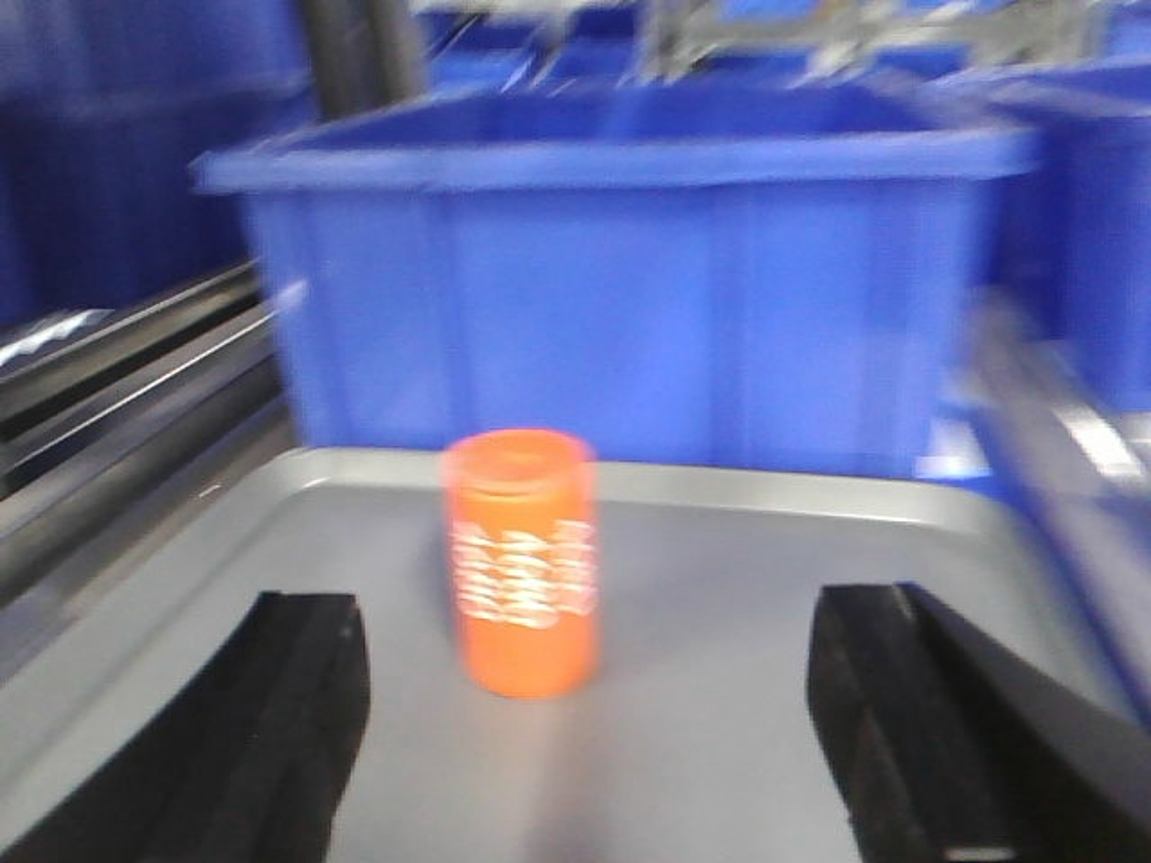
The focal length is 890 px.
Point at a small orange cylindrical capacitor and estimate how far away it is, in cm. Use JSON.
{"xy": [522, 563], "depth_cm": 28.9}
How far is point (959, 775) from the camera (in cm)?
8.0
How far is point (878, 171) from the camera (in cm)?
35.5
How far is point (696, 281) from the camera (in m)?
0.402
